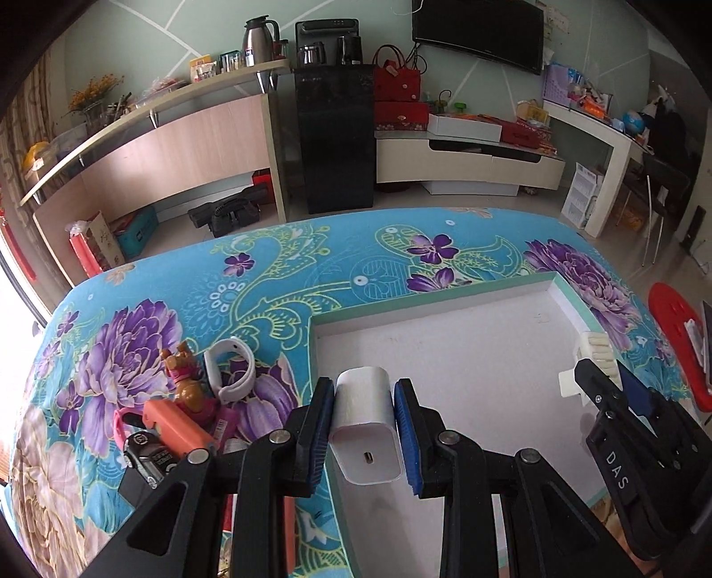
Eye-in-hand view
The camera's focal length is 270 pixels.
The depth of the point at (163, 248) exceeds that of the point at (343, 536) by 39.6 inches.
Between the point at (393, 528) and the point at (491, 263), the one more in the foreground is the point at (393, 528).
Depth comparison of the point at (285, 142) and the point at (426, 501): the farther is the point at (285, 142).
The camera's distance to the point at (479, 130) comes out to 43.1 inches.
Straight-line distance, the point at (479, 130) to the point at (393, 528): 62.0 inches.
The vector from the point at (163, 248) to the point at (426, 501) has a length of 60.2 inches.
